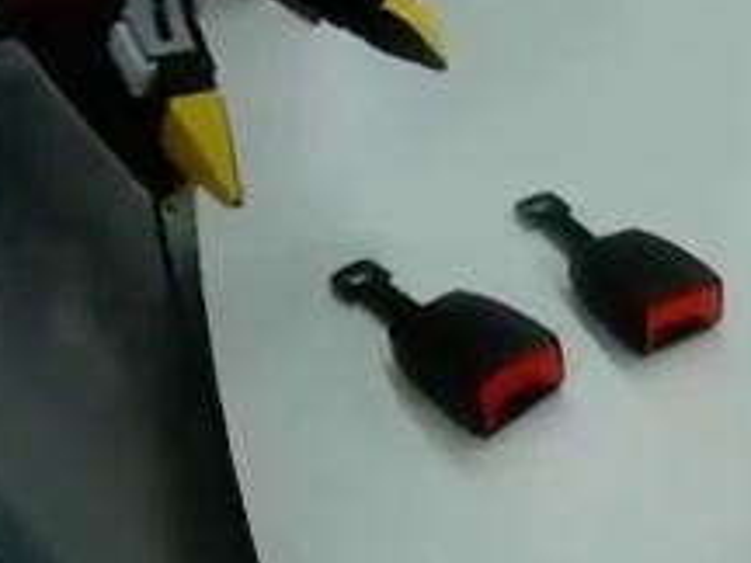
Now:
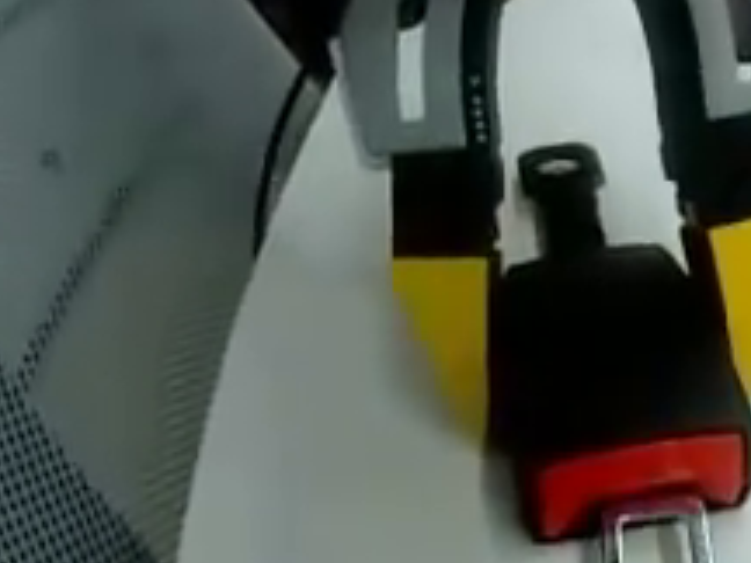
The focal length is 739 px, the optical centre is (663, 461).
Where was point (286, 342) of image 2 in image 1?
[262, 394]
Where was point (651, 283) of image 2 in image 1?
[480, 309]
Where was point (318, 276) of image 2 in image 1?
[262, 353]
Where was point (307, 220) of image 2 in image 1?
[235, 322]
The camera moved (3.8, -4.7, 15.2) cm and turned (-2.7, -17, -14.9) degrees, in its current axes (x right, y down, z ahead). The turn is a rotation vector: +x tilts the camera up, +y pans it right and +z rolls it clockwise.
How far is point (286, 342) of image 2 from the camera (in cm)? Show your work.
Same point in image 1: (262, 394)
Lens distortion: too large to triangulate
Estimated depth: about 20.3 cm
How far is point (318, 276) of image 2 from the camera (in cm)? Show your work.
Same point in image 1: (262, 353)
Lens distortion: too large to triangulate
Estimated depth: about 22.1 cm
